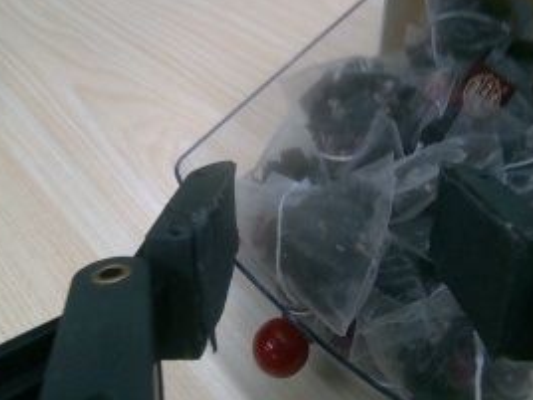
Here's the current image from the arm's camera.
Would a ruler show the glossy red knob as wider than 0.04 meters? Reply YES or NO. NO
